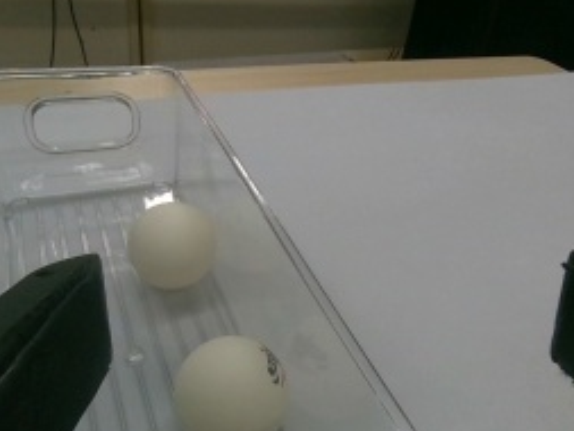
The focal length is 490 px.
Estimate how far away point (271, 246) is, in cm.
17.9
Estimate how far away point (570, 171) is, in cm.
39.5
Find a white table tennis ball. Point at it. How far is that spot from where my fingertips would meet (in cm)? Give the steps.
Where the fingertips would meet: pixel (323, 275), depth ≈ 11.4 cm
White table tennis ball: pixel (230, 382), depth ≈ 16.0 cm
Forward = object depth - fingertip depth = 16.0 - 11.4 = 4.6 cm
Right of the fingertips ≈ -2.6 cm
Down from the fingertips ≈ 3.8 cm
Total distance = √(forward² + right² + down²) = √(4.6² + (-2.6)² + 3.8²) = 6.5 cm
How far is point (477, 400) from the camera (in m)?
0.22
